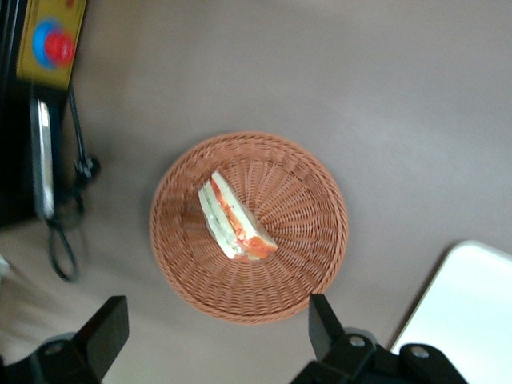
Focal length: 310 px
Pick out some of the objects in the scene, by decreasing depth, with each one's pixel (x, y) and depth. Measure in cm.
- white tray: [465, 312], 51.1 cm
- brown wicker basket: [290, 192], 49.1 cm
- red emergency stop button: [59, 50], 44.9 cm
- sandwich: [237, 231], 39.5 cm

